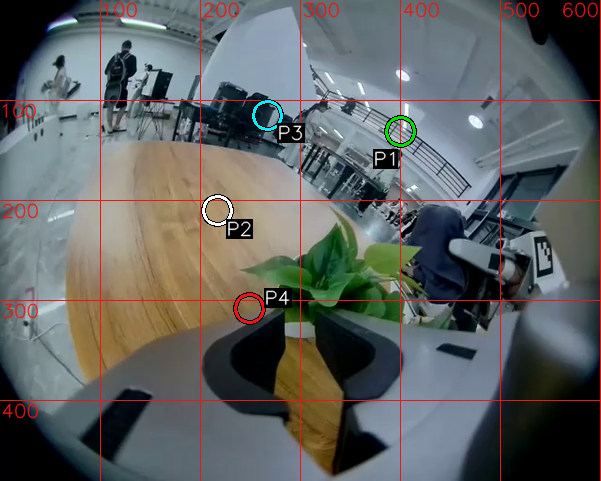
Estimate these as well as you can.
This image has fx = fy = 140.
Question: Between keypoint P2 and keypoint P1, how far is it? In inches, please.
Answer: 294.3

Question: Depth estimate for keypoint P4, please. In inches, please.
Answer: 7.5

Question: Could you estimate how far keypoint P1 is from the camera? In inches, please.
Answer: 170.8

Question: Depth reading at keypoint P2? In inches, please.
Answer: 11.6

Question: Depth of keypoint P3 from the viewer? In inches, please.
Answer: 101.9

